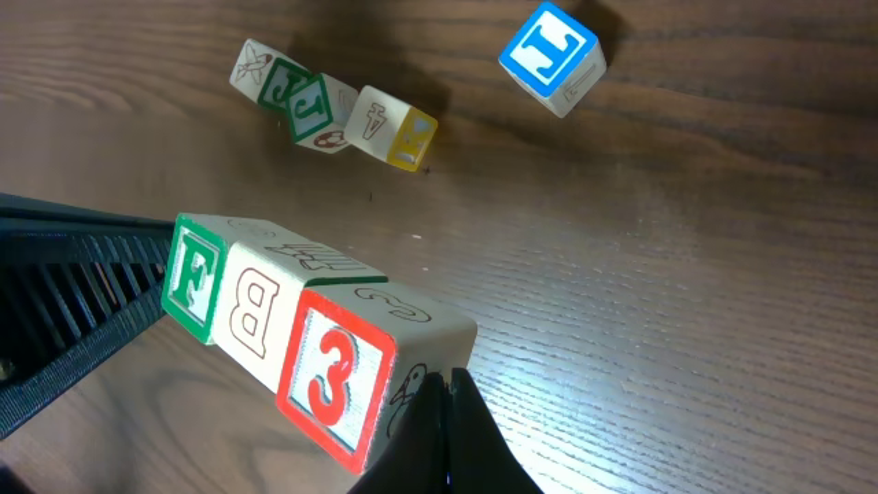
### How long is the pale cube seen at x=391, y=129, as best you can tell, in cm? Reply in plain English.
Measured end to end, the pale cube seen at x=391, y=129 is approximately 4.1 centimeters.

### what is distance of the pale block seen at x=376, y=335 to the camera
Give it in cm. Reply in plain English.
The pale block seen at x=376, y=335 sits 8.6 centimeters from the camera.

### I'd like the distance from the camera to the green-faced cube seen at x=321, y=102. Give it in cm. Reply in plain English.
The distance from the camera to the green-faced cube seen at x=321, y=102 is 23.1 centimeters.

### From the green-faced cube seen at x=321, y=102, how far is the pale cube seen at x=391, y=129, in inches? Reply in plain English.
The segment joining the green-faced cube seen at x=321, y=102 and the pale cube seen at x=391, y=129 has a length of 1.9 inches.

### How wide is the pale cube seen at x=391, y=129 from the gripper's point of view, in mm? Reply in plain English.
Width-wise, the pale cube seen at x=391, y=129 comes in at 28 millimeters.

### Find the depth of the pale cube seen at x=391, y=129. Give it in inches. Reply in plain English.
From the viewpoint of this photo, the pale cube seen at x=391, y=129 is 8.3 inches away.

